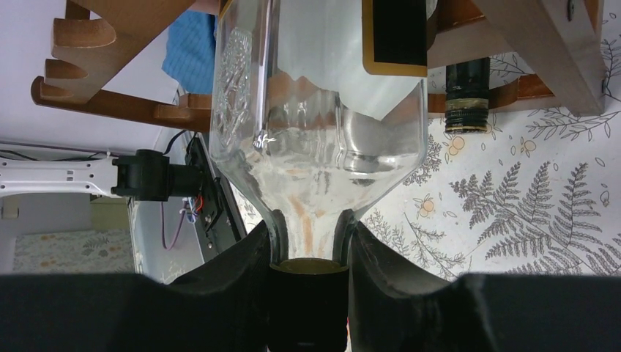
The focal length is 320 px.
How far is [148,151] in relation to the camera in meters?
0.550

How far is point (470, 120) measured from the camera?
22.1 centimetres

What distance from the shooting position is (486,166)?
25.0cm

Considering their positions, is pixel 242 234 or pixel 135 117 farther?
pixel 242 234

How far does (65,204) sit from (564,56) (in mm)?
2898

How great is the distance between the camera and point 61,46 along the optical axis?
17.3cm

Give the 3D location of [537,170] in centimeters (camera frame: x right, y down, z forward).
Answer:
(16.0, -0.7, 22.4)

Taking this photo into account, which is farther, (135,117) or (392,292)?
(135,117)

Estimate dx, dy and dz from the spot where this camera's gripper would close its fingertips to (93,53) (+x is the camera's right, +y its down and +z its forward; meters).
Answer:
(-0.128, -0.092, 0.034)

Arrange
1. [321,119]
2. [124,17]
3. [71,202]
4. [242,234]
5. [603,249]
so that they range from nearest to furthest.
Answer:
[321,119] < [124,17] < [603,249] < [242,234] < [71,202]

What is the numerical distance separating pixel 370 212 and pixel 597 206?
180 millimetres

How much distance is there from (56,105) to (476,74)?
0.408m

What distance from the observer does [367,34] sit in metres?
0.094

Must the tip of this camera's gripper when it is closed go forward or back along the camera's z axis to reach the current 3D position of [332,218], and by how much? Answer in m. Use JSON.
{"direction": "back", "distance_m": 0.045}

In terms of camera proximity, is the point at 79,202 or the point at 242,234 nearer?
the point at 242,234

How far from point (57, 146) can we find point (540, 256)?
98.0 cm

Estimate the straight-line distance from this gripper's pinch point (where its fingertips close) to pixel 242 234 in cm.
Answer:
38.9

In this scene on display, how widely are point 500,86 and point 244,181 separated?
206 millimetres

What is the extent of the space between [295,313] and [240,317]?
1.31 inches

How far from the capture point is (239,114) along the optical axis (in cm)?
10.3

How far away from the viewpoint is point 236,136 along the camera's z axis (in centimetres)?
10.3

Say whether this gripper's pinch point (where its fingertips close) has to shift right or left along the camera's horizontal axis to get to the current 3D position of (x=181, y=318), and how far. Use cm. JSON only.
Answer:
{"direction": "left", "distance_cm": 1.9}

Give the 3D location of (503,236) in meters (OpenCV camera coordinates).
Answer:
(0.144, 0.043, 0.238)

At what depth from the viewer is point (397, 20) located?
3.81 inches

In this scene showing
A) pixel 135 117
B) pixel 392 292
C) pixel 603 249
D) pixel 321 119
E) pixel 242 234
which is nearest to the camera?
pixel 392 292

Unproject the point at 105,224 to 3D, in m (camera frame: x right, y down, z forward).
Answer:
(-1.557, 0.332, 2.352)

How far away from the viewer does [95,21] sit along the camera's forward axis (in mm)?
169
